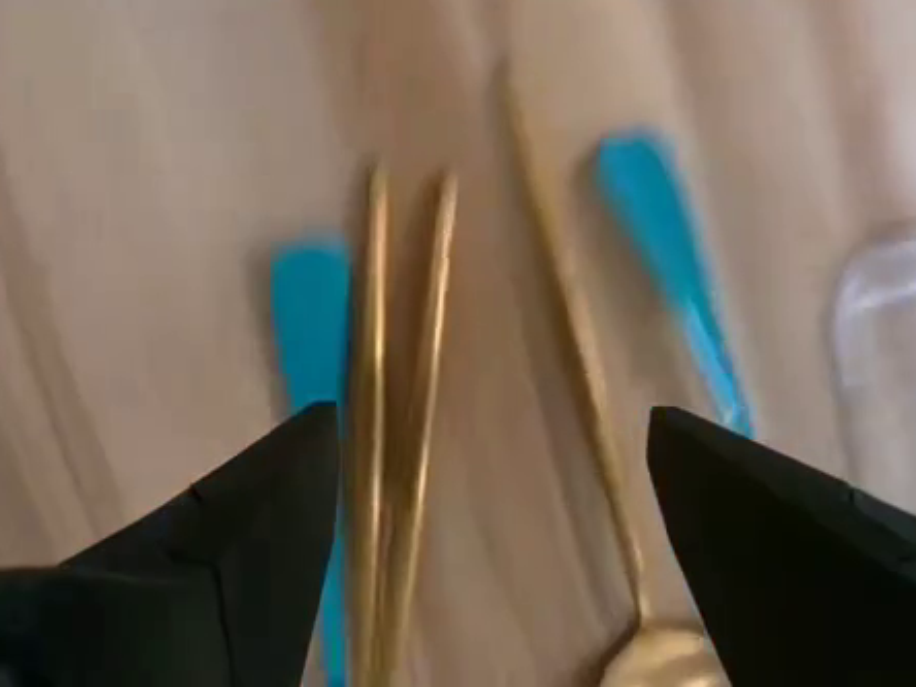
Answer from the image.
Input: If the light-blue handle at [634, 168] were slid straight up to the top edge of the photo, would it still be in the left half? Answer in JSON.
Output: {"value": "no"}
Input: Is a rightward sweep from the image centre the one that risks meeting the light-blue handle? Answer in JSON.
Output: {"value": "yes"}
